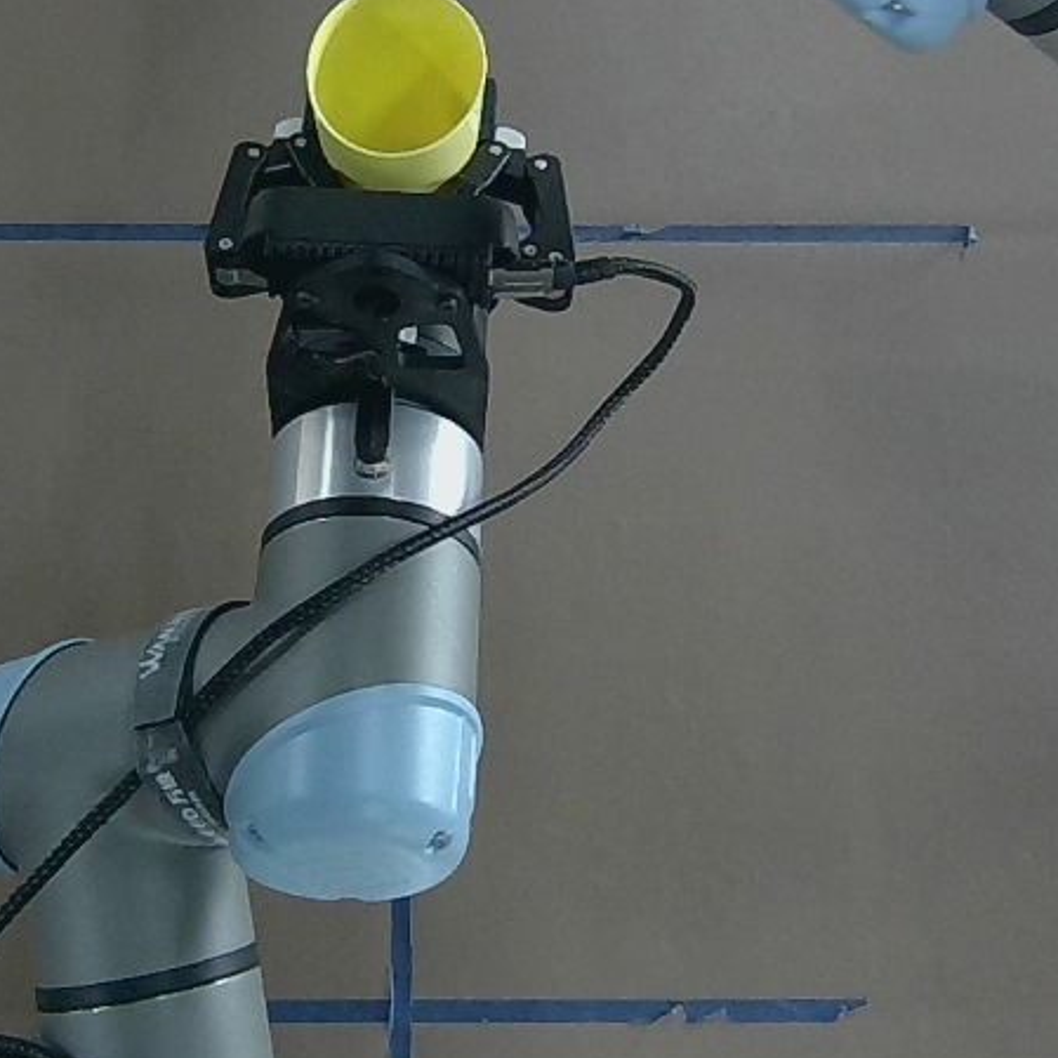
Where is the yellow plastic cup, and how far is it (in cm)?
(397, 74), 63.2 cm
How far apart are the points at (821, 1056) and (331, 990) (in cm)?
22.7
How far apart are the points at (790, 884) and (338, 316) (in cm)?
41.0
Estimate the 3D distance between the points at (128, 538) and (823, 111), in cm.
45.0
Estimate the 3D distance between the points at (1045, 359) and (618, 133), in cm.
26.1
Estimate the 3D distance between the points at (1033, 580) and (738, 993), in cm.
25.4
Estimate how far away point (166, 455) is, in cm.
85.1
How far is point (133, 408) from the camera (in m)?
0.862
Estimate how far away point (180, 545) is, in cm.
83.4
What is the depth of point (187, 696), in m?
0.519
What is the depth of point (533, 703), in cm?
80.7
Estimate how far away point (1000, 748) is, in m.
0.800
